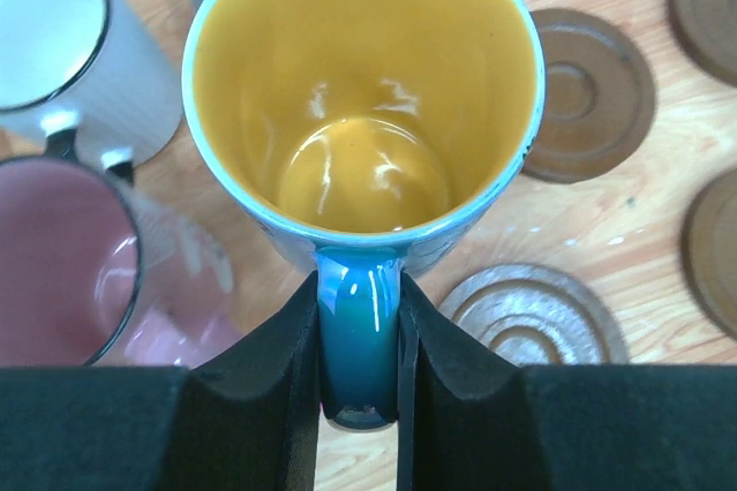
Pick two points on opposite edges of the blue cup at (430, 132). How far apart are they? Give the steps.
Physical size ≈ 7.3 cm
Edge pixels: (254, 217), (545, 78)
Size in the image = √((545 − 254)² + (217 − 78)²) = 322 px
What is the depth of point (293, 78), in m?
0.152
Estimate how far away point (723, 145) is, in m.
0.295
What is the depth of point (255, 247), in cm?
29.3
